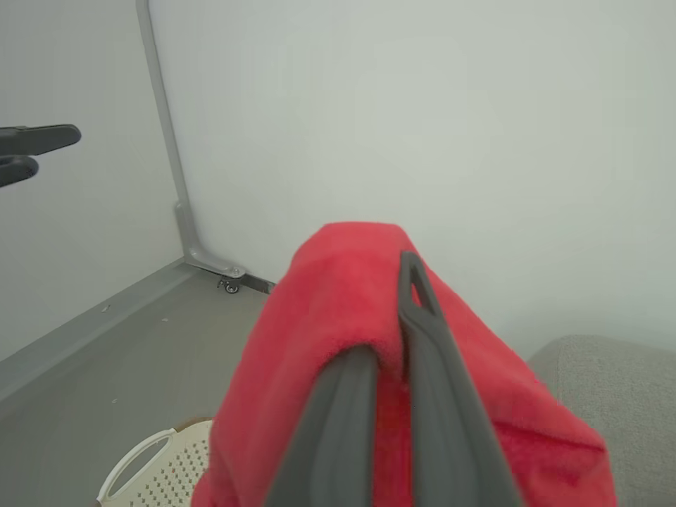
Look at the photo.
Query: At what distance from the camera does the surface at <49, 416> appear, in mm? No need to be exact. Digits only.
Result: 803
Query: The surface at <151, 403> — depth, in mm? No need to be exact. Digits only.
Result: 828
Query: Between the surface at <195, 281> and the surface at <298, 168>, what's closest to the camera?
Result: surface at <298, 168>
